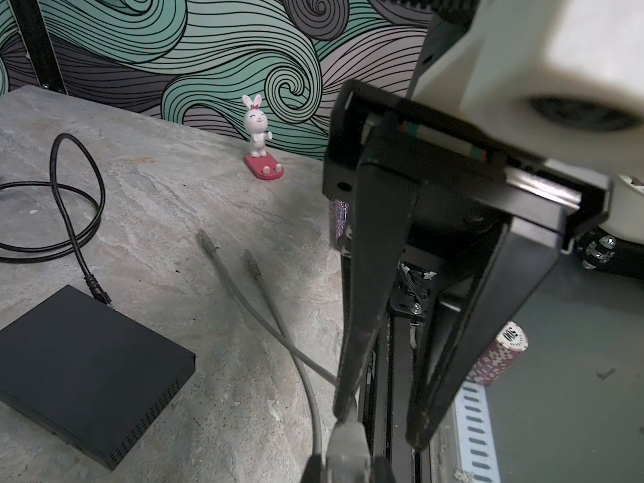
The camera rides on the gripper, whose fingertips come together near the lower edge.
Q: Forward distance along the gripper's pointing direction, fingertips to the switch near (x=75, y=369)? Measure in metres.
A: 0.175 m
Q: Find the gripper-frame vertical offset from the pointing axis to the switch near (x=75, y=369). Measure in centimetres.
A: 11.4 cm down
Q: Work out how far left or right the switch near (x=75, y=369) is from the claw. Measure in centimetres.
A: 23.2 cm left
